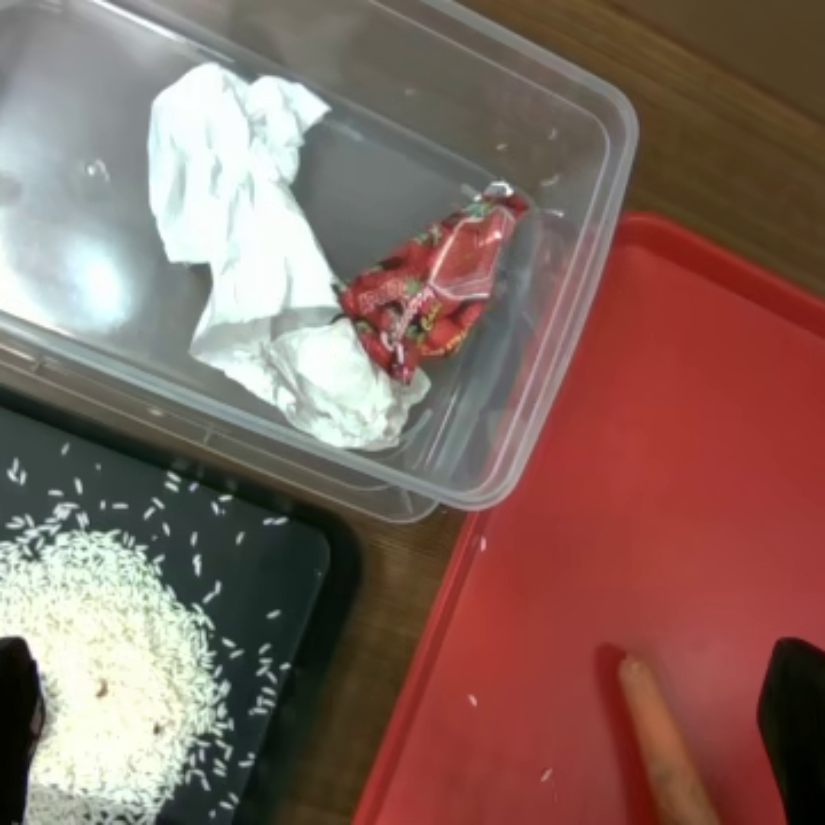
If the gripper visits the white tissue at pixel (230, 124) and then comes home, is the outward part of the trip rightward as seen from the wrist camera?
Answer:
No.
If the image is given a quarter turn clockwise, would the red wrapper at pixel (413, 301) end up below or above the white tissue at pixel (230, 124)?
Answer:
Below.
